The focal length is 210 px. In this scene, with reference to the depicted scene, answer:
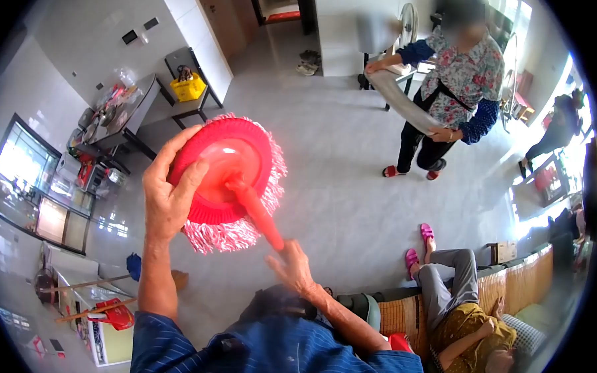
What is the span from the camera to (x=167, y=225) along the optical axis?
0.20m

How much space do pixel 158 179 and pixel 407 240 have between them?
4.820 feet

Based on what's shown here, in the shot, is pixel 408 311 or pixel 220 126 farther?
pixel 408 311

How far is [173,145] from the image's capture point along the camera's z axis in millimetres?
199

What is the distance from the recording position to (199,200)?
0.25 m

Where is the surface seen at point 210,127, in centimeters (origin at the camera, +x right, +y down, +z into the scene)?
(-10.6, -7.1, 22.3)

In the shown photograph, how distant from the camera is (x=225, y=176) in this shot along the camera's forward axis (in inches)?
10.31

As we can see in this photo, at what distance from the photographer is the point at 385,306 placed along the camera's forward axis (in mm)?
820

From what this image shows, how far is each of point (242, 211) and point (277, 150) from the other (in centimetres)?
12.1

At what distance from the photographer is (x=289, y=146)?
5.176 feet

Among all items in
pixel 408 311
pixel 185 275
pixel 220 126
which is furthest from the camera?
pixel 185 275

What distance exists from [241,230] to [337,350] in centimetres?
26.9

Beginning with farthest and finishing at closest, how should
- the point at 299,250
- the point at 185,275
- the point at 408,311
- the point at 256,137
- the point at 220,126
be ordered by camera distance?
the point at 185,275 → the point at 408,311 → the point at 299,250 → the point at 256,137 → the point at 220,126

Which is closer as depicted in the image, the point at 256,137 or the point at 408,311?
the point at 256,137

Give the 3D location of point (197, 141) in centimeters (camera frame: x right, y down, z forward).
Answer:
(-11.9, -5.4, 21.7)

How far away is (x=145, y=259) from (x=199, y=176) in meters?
0.15

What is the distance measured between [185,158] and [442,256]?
137.0 centimetres

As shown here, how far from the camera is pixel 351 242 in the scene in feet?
4.26

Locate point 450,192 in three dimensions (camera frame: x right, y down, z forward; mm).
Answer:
(1122, 43, 1197)

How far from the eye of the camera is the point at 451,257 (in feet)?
2.91

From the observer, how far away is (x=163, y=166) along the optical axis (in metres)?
0.19

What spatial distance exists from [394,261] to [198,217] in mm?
1338
